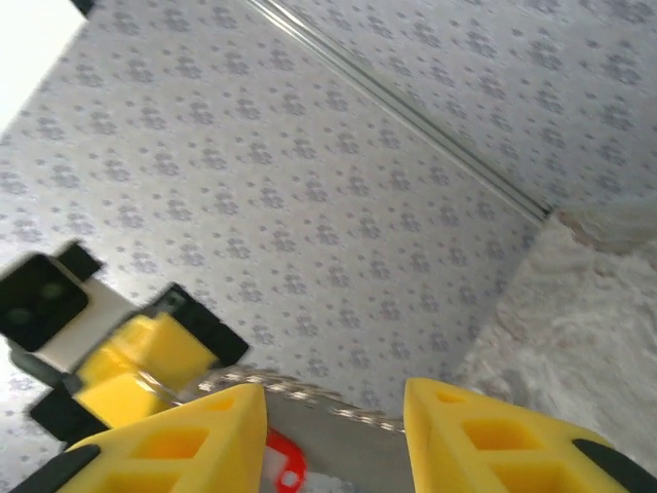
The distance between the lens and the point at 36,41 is 73.0 cm.
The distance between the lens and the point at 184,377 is 17.1 cm.
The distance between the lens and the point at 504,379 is 66.4 cm.
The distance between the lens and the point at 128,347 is 18.3 cm.
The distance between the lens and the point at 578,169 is 67.7 cm.
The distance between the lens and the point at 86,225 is 72.1 cm.
